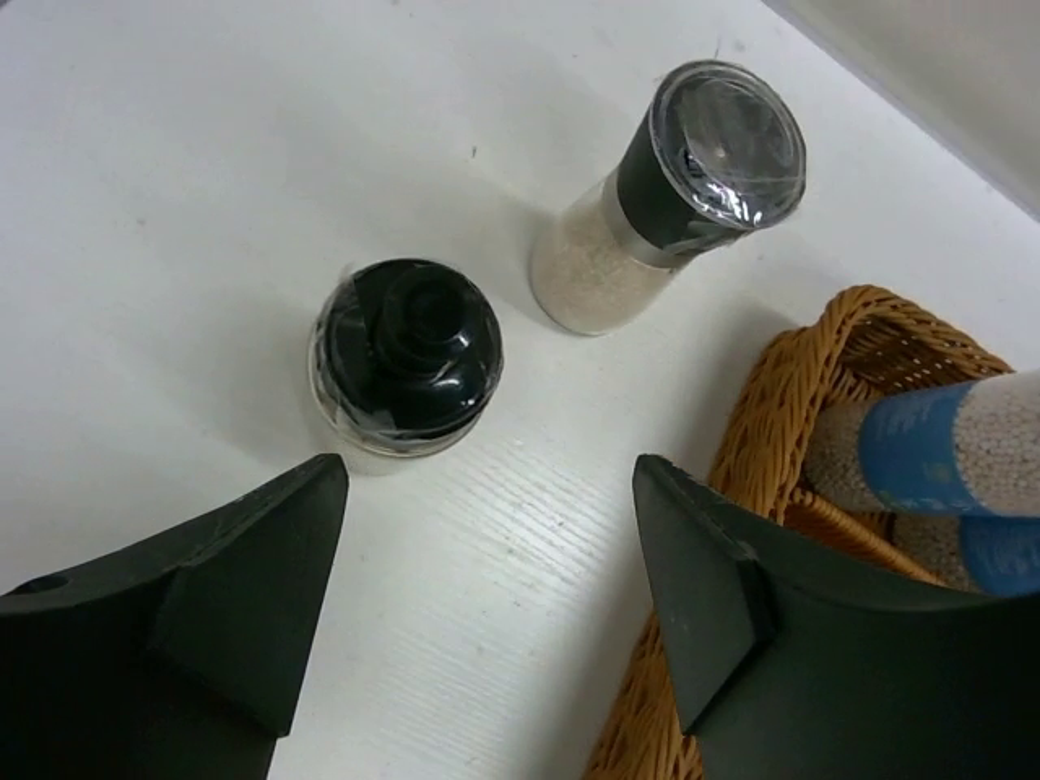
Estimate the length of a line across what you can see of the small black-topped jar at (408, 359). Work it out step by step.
Actual size ≈ 5.9 cm
Edges: (307, 359), (502, 359)
Size in the image = 502 − 307 = 195 px
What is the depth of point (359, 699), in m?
0.265
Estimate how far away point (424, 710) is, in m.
0.272
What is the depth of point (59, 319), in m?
0.261
